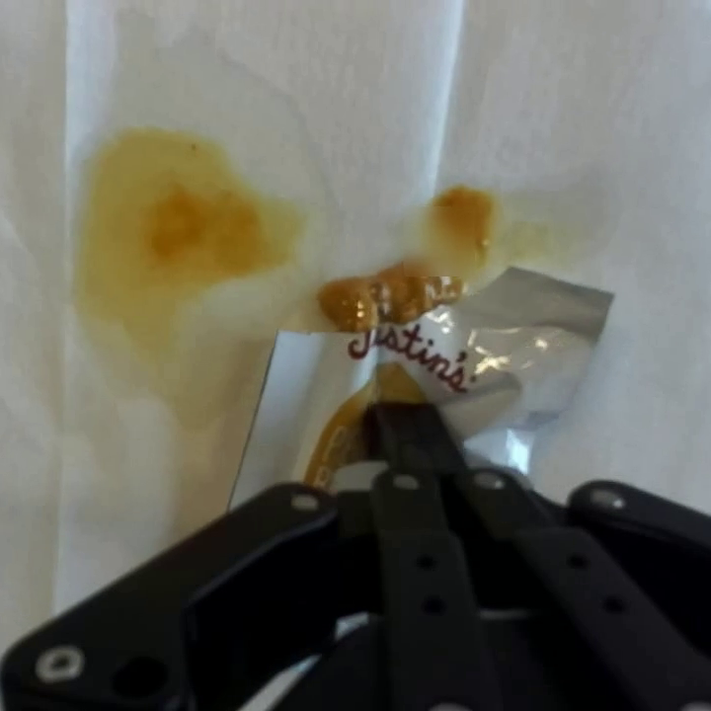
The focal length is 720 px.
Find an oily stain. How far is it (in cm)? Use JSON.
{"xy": [184, 233], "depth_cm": 16.7}
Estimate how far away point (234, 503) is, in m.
0.183
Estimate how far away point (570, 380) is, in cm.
16.7
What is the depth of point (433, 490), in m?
0.125
